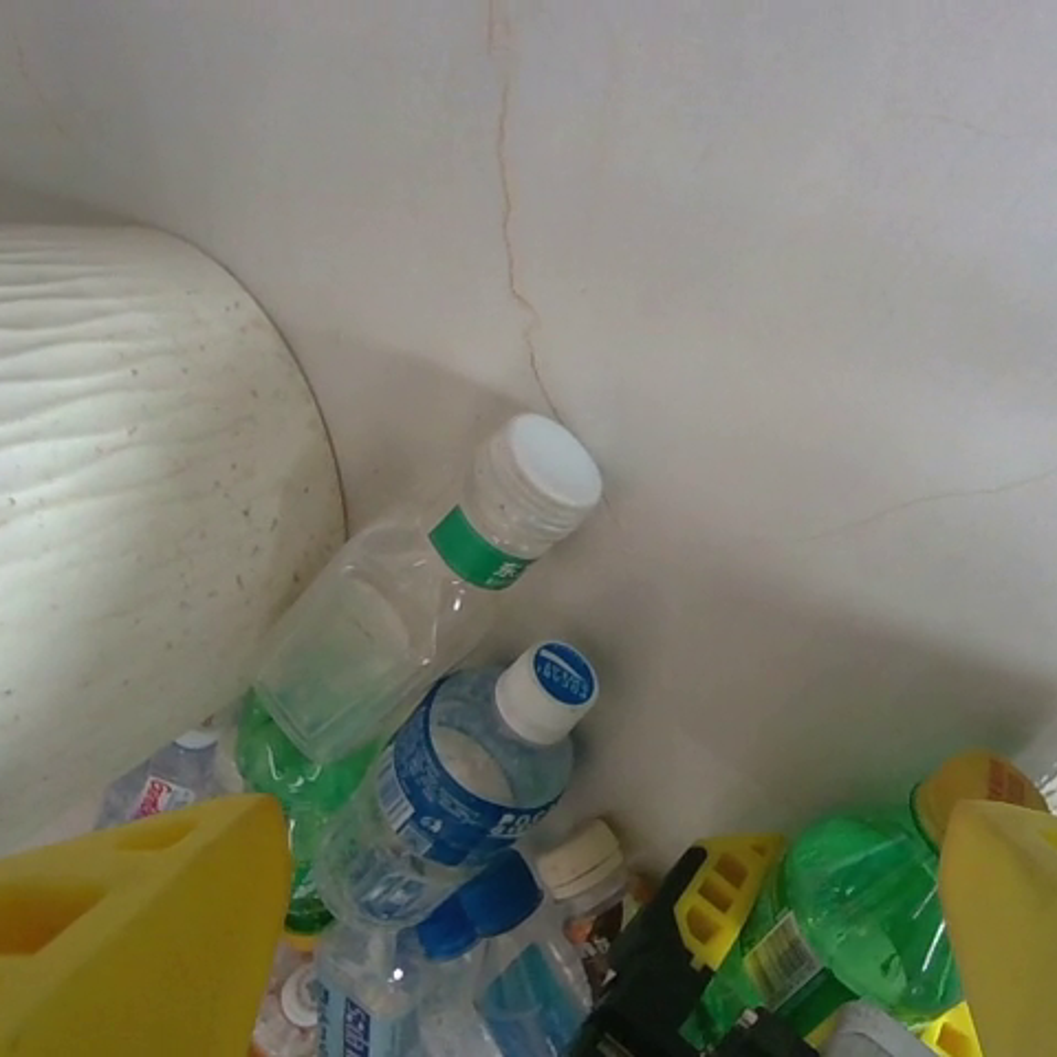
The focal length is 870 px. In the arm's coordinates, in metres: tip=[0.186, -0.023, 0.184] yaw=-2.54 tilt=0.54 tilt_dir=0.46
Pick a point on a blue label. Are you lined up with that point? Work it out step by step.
Blue label: at (567, 677)
Spot straight below the gripper: (947, 442)
Error right in the image ~ -0.106 m
Error up in the image ~ -0.093 m
Image right, in the arm's axes = (cos(yaw), sin(yaw)) = (cos(-2.54), sin(-2.54)) = (-0.824, -0.566)
Image up, in the arm's axes = (-sin(yaw), cos(yaw)) = (0.566, -0.824)
Move = error right * image right + error up * image up = -0.106 * (-0.824, -0.566) + (-0.093) * (0.566, -0.824) = (0.035, 0.137) m
Target = tip + move = (0.186, -0.023) + (0.035, 0.137) = (0.221, 0.114) m
Distance to move = sqrt(0.035**2 + 0.137**2) = 0.141 m
Lined up (within 0.02 m)? 0.141 >= 0.02, so no
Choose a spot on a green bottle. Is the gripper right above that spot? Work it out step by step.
Green bottle: at (844, 923)
Spot straight below the gripper: (947, 442)
Error right in the image ~ 0.002 m
Error up in the image ~ -0.128 m
Image right, in the arm's axes = (cos(yaw), sin(yaw)) = (cos(-2.54), sin(-2.54)) = (-0.824, -0.566)
Image up, in the arm's axes = (-sin(yaw), cos(yaw)) = (0.566, -0.824)
Move = error right * image right + error up * image up = 0.002 * (-0.824, -0.566) + (-0.128) * (0.566, -0.824) = (-0.074, 0.104) m
Target = tip + move = (0.186, -0.023) + (-0.074, 0.104) = (0.112, 0.081) m
Distance to move = sqrt((-0.074)**2 + 0.104**2) = 0.128 m
Lined up (within 0.02 m)? 0.128 >= 0.02, so no
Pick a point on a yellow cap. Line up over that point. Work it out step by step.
Yellow cap: at (972, 776)
Spot straight below the gripper: (947, 442)
Error right in the image ~ 0.024 m
Error up in the image ~ -0.084 m
Image right, in the arm's axes = (cos(yaw), sin(yaw)) = (cos(-2.54), sin(-2.54)) = (-0.824, -0.566)
Image up, in the arm's axes = (-sin(yaw), cos(yaw)) = (0.566, -0.824)
Move = error right * image right + error up * image up = 0.024 * (-0.824, -0.566) + (-0.084) * (0.566, -0.824) = (-0.067, 0.056) m
Target = tip + move = (0.186, -0.023) + (-0.067, 0.056) = (0.119, 0.033) m
Distance to move = sqrt((-0.067)**2 + 0.056**2) = 0.087 m
Lined up before moving (within 0.02 m)? 0.087 >= 0.02, so no
